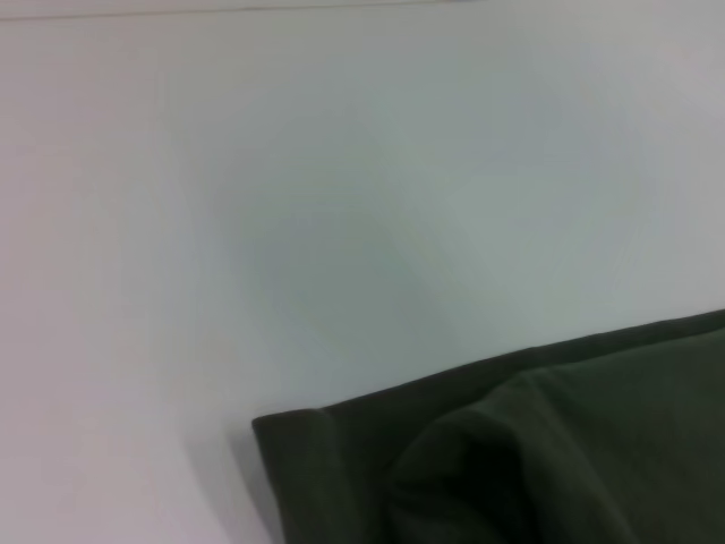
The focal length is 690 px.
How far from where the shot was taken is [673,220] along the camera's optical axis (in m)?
0.377

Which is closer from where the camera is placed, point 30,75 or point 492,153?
point 30,75

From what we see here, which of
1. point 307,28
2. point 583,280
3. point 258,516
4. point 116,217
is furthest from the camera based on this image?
point 307,28

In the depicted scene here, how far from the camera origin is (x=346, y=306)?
10.97 inches

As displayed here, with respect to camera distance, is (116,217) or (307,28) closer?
(116,217)

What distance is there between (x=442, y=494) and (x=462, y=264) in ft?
0.382

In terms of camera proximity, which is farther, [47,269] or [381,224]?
[381,224]

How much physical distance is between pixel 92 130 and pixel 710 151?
35.9 cm

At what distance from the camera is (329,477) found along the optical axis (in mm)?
226

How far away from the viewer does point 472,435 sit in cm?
22.3

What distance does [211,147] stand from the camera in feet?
1.014

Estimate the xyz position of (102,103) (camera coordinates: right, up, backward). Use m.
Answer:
(-0.111, 0.076, -0.306)

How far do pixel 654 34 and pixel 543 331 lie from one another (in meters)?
0.313

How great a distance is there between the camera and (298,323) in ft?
0.877

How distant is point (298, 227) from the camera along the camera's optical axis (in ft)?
0.972

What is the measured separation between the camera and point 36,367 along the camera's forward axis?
22.8 cm

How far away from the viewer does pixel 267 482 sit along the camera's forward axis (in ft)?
0.746

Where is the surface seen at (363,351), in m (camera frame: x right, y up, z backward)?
(0.003, -0.029, -0.268)

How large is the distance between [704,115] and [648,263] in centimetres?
16.6

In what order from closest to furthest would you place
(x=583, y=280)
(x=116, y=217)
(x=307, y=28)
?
1. (x=116, y=217)
2. (x=583, y=280)
3. (x=307, y=28)

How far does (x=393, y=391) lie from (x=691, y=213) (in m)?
0.227

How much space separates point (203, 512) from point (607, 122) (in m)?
0.327

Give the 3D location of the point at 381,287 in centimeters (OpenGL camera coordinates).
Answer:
(1.1, -0.4, -29.0)
